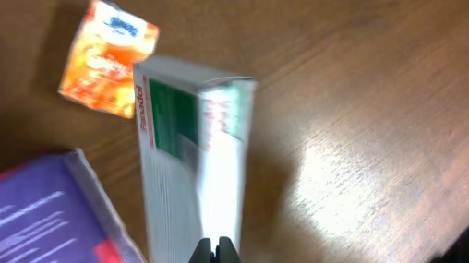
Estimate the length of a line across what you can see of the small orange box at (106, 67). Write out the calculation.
Real size ≈ 7.5 cm
Edge pixels: (93, 109), (124, 11)
Apparent size = sqrt((124 - 93)^2 + (109 - 11)^2) = 103 px
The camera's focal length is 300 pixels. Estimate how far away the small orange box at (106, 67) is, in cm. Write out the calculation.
Distance = focal length * real size / apparent size = 300 * 7.5 / 103 = 21.8 cm
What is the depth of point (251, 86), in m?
0.28
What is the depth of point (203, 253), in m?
0.08
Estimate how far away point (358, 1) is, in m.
0.33
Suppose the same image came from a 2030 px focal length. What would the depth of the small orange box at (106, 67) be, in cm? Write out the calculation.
Distance = focal length * real size / apparent size = 2030 * 7.5 / 103 = 147.8 cm
